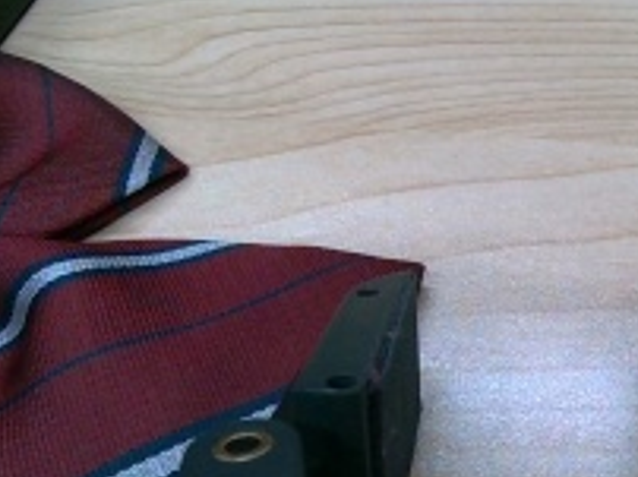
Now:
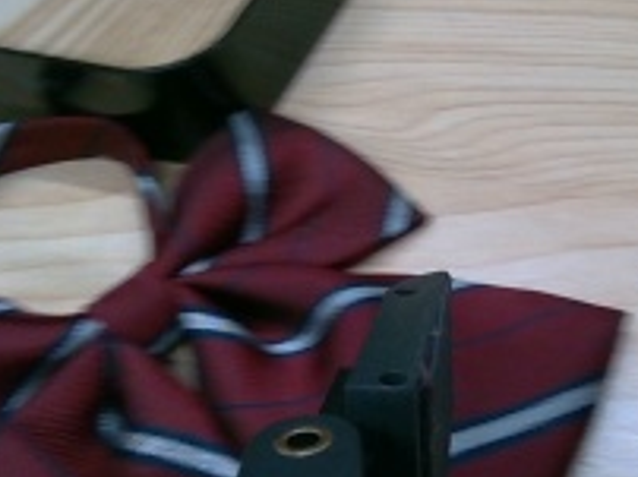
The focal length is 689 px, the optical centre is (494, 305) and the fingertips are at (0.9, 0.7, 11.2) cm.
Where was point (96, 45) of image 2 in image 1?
out of view
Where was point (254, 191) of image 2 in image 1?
out of view
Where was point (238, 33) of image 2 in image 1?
out of view
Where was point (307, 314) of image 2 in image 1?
[10, 300]
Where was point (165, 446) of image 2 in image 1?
out of view
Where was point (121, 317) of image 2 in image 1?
out of view
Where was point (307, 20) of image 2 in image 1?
out of view
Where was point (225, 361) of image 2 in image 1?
out of view
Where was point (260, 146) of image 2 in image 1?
out of view
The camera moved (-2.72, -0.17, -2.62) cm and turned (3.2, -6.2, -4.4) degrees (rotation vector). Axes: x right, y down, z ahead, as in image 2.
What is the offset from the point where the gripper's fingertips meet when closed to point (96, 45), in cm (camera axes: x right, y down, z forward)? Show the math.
In image 1: out of view, so can't triangulate
Depth: about 20.0 cm
Right of the camera: about -11.7 cm
Down from the camera: about -7.6 cm
From the fingertips = (right, down, depth) - fingertips = (-11.7, -7.6, 20.0) - (0.9, 0.7, 11.2) = (-12.6, -8.3, 8.8) cm
Between the fingers? no
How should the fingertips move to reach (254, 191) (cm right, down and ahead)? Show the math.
In image 1: out of view, so can't triangulate
Depth: about 15.9 cm
Right of the camera = (x - centre x) * depth / focal length = (254 - 494) * 15.9 / 689 = -5.5 cm
Down from the camera = (y - centre y) * depth / focal length = (191 - 305) * 15.9 / 689 = -2.6 cm
From the fingertips = (right, down, depth) - fingertips = (-5.5, -2.6, 15.9) - (0.9, 0.7, 11.2) = (-6.4, -3.3, 4.7) cm
Between the fingers? no
